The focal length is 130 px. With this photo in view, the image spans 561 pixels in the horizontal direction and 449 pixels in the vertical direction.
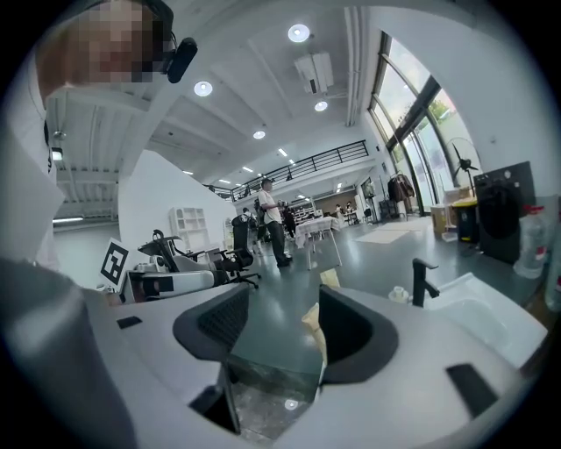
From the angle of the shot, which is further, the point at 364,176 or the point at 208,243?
the point at 364,176

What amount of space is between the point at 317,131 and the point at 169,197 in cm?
658.4

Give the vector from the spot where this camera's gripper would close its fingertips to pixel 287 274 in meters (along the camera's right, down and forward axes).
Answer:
(0.104, 0.803, 1.934)

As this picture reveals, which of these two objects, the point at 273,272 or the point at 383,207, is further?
the point at 383,207

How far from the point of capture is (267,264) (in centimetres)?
293.9

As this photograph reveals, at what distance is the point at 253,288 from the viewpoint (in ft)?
5.89

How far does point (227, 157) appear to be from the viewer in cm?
713.9

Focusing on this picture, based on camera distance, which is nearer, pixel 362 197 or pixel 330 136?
pixel 330 136

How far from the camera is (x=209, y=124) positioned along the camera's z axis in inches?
183.90

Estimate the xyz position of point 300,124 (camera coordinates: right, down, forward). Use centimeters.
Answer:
(88.8, -470.4, 556.9)

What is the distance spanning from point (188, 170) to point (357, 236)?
31.687 ft

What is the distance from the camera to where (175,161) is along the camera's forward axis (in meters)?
6.02

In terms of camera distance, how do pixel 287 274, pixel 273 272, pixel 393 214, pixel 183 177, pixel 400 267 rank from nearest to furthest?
pixel 400 267 < pixel 287 274 < pixel 273 272 < pixel 183 177 < pixel 393 214

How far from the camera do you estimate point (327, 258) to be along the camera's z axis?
90.44 inches

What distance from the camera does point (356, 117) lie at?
4.30m

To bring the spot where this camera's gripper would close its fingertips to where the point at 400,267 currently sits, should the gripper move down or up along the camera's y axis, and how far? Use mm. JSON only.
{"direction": "down", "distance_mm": 465}

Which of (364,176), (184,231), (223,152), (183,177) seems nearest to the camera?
(184,231)

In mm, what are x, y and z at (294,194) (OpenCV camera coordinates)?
(689, -1455, 6886)

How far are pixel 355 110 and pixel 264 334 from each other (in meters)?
6.77

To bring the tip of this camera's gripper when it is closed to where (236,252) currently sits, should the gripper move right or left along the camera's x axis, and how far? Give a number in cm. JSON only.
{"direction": "left", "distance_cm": 63.1}

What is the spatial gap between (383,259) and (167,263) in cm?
299.3

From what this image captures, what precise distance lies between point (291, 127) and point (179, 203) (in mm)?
5909

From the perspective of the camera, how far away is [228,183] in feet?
27.70

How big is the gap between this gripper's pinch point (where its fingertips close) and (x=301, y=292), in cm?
152.4

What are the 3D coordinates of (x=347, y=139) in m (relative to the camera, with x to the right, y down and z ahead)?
(2.966, -3.705, 5.074)

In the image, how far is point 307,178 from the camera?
18.829 ft

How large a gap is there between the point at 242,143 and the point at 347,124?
5.45m
